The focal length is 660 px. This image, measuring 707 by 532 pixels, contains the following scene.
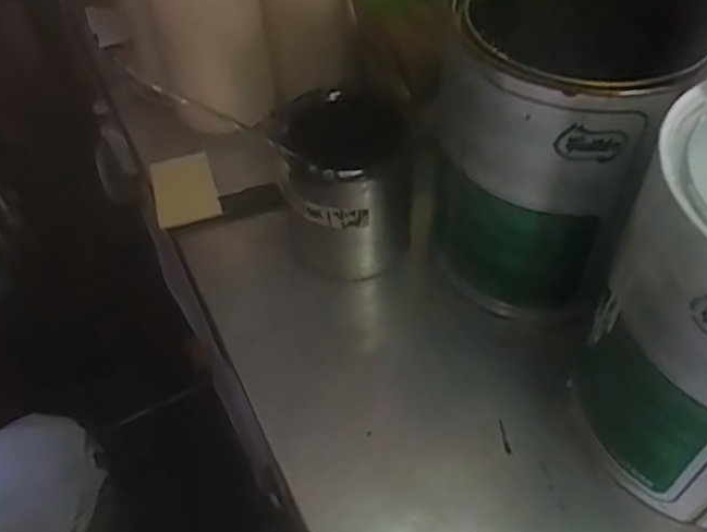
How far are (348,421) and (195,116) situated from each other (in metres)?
0.36

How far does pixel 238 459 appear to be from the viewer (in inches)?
58.22

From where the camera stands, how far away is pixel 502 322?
1.592 ft

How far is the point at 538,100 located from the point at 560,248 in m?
0.11

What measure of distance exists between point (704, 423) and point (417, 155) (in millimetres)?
243

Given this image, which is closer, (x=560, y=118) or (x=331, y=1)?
(x=560, y=118)

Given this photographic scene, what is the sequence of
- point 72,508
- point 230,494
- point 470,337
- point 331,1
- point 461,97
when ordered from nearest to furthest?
point 461,97
point 470,337
point 331,1
point 72,508
point 230,494

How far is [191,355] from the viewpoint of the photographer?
5.205 feet

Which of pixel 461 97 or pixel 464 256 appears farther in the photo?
pixel 464 256

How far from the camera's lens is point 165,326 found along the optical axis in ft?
5.17

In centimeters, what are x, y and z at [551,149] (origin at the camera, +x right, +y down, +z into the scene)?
(10.8, -6.3, 35.9)

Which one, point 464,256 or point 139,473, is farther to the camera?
point 139,473

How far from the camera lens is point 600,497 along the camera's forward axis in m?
0.40

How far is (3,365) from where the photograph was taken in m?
1.46

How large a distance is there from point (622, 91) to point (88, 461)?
1057 millimetres

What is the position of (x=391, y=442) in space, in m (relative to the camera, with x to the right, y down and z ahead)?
(0.025, 0.115, 0.434)

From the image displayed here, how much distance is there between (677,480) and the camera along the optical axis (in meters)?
0.36

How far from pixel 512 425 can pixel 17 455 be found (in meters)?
0.98

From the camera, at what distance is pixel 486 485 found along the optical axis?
41.3 centimetres

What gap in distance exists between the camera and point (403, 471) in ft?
1.38

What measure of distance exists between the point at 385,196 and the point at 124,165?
0.68 m

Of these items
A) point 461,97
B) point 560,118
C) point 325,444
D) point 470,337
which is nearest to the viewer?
point 560,118

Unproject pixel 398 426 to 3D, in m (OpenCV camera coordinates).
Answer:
(0.030, 0.107, 0.441)
